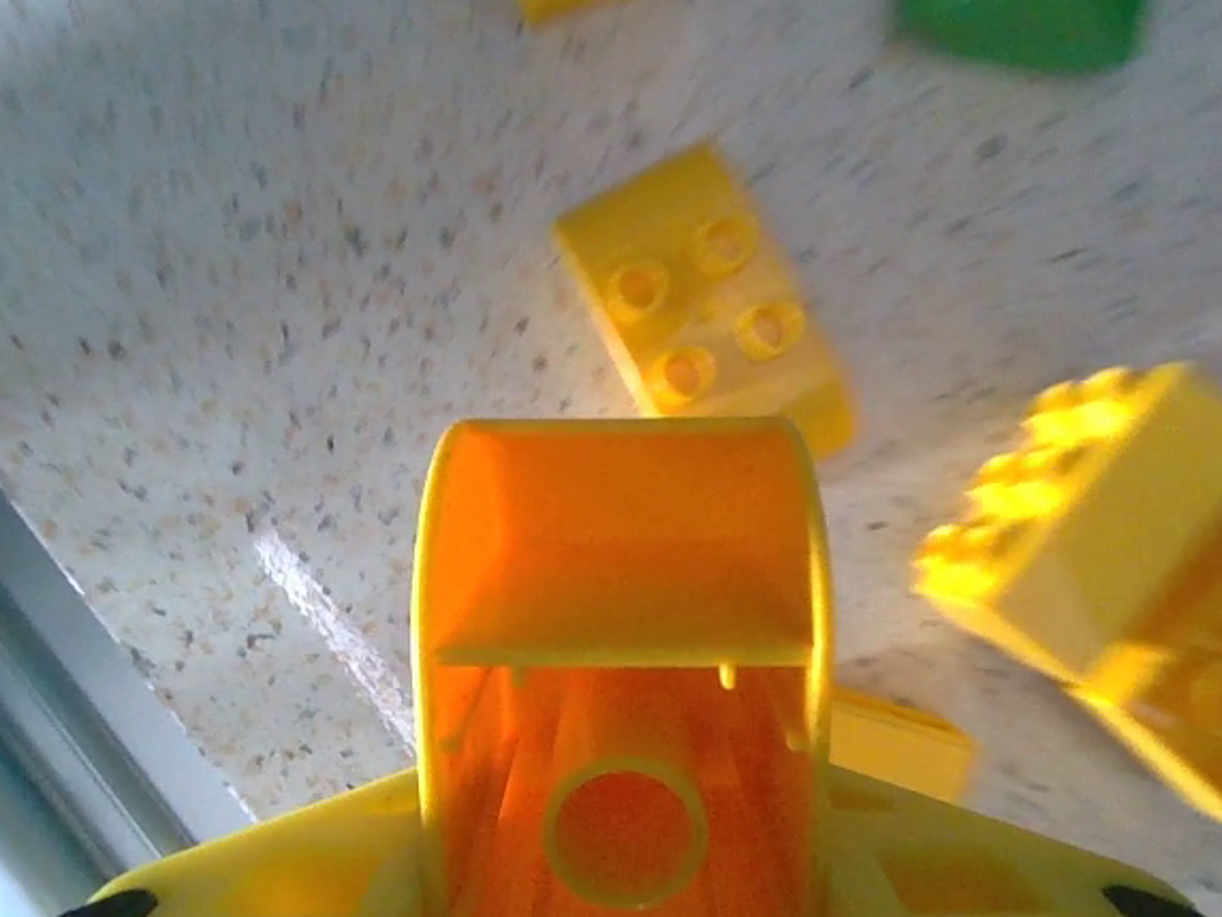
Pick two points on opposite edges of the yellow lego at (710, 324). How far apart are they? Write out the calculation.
Physical size ≈ 3.3 cm
Edges: (618, 371), (796, 282)
Size in pixels = √((796 − 618)² + (371 − 282)²) = 199 px
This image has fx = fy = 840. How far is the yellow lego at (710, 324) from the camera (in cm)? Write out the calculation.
Depth = focal length × physical size / size in pixels = 840 × 3.3 / 199 = 13.9 cm
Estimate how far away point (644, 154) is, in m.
0.160
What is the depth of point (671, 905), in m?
0.080
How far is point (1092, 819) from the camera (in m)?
0.154
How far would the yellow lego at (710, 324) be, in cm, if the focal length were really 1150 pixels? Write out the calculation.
Depth = focal length × physical size / size in pixels = 1150 × 3.3 / 199 = 19.1 cm
